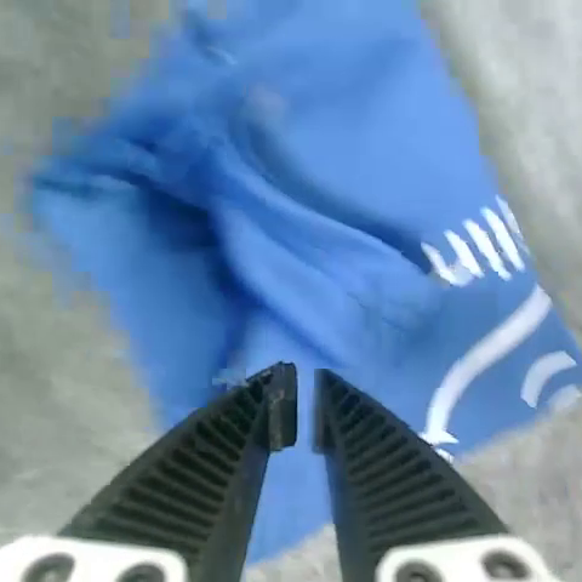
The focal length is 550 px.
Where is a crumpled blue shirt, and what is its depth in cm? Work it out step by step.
Position in the image: (300, 217)
Endpoints: (126, 332), (477, 151)
Span in the image = √((477 − 126)² + (332 − 151)²) = 395 px
True span ≈ 14.1 cm
Depth = focal length × true span ÷ span in the image = 550 × 14.1 ÷ 395 = 19.6 cm
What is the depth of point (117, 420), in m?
0.214
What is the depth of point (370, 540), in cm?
8.2
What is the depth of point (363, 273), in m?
0.198
